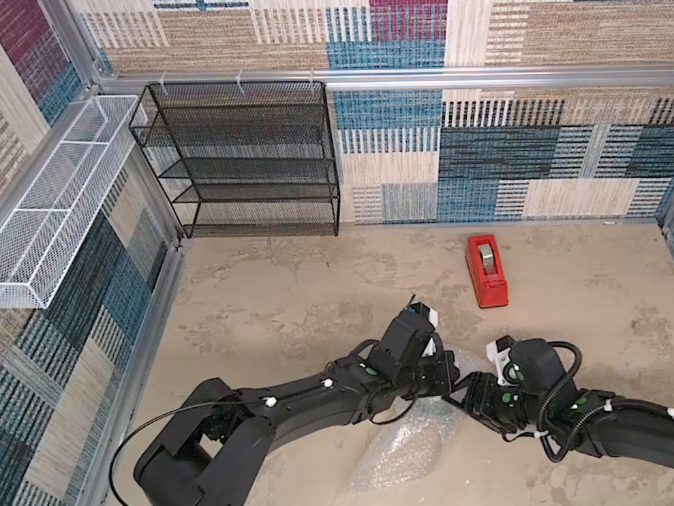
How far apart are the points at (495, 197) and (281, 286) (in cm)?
53.4
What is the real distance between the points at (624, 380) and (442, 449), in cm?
38.5
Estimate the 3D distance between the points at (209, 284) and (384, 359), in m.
0.59
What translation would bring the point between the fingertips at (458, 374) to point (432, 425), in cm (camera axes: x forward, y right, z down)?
-4.3, -4.7, 7.6
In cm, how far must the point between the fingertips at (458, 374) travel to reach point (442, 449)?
12.8
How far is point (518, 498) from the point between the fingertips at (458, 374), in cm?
22.1
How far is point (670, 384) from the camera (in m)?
0.97
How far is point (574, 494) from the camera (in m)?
0.85
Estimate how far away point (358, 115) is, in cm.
104.3
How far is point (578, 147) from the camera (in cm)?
112.2
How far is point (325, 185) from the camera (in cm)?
115.3
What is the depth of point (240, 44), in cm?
92.0
